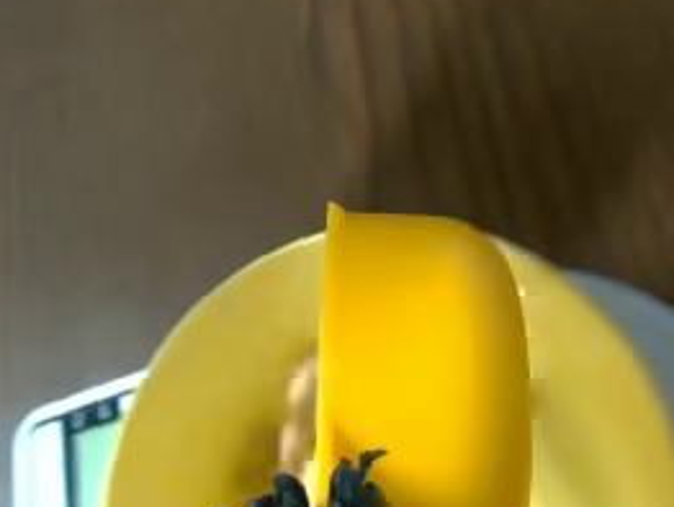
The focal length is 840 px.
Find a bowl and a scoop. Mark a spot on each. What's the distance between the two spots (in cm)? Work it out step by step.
Bowl: pixel (189, 443), depth ≈ 20.1 cm
Scoop: pixel (430, 395), depth ≈ 11.7 cm
Difference across the image ≈ 5.1 cm
Depth difference = 20.1 − 11.7 = 8.4 cm
Total distance = √(difference across the image² + depth difference²) = √(5.1² + 8.4²) = 9.8 cm
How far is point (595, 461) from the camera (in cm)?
15.4
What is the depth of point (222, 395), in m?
0.206
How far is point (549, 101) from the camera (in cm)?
28.1
